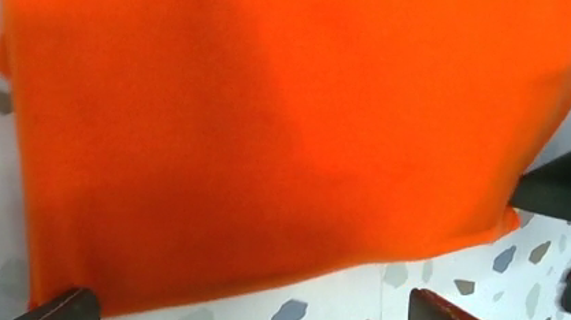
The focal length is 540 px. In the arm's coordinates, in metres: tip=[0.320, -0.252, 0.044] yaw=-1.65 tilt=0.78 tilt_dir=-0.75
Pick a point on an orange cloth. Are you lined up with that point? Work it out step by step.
Orange cloth: at (281, 81)
Where the gripper would land if it went straight down: (214, 274)
Error right in the picture: about 0.018 m
Error up in the picture: about 0.059 m
Picture right, in the arm's axes = (cos(yaw), sin(yaw)) = (cos(-1.65), sin(-1.65)) = (-0.079, -0.997)
Picture up, in the arm's axes = (-sin(yaw), cos(yaw)) = (0.997, -0.079)
Move = error right * picture right + error up * picture up = 0.018 * (-0.079, -0.997) + 0.059 * (0.997, -0.079) = (0.057, -0.023) m
New position = tip + move = (0.320, -0.252) + (0.057, -0.023) = (0.377, -0.275) m
Distance to move = sqrt(0.057^2 + (-0.023)^2) = 0.061 m
Lined up (within 0.02 m)? 0.061 >= 0.02, so no
